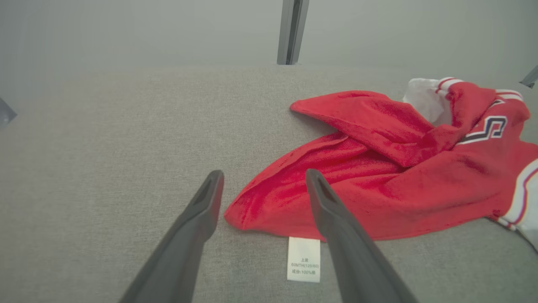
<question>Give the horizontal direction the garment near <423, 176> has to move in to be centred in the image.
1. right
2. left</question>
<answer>2</answer>
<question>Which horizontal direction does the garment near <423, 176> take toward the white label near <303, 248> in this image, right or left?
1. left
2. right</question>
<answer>1</answer>
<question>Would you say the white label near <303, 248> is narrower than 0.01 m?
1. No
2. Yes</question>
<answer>1</answer>
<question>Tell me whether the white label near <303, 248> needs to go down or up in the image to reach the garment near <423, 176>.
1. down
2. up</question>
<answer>2</answer>
